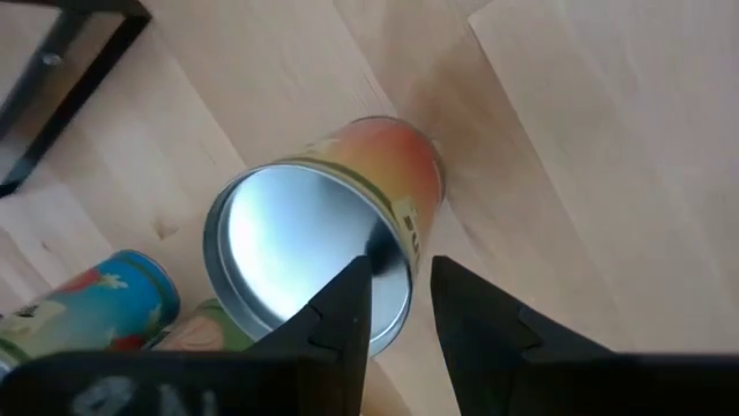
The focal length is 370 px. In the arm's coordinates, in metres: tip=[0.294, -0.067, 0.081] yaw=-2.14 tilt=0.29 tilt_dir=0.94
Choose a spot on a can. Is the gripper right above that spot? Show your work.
Can: at (335, 203)
Going straight down, the gripper lands at: (406, 270)
Offset right in the image ≈ -0.023 m
Offset up in the image ≈ 0.019 m
Image right, in the arm's axes = (cos(yaw), sin(yaw)) = (cos(-2.14), sin(-2.14)) = (-0.539, -0.842)
Image up, in the arm's axes = (-sin(yaw), cos(yaw)) = (0.842, -0.539)
Move = offset right × image right + offset up × image up = -0.023 × (-0.539, -0.842) + 0.019 × (0.842, -0.539) = (0.028, 0.009) m
New position = tip + move = (0.294, -0.067) + (0.028, 0.009) = (0.322, -0.058) m
Distance to move = √(0.028² + 0.009²) = 0.029 m
Lined up (within 0.02 m)? 0.029 ≥ 0.02, so no
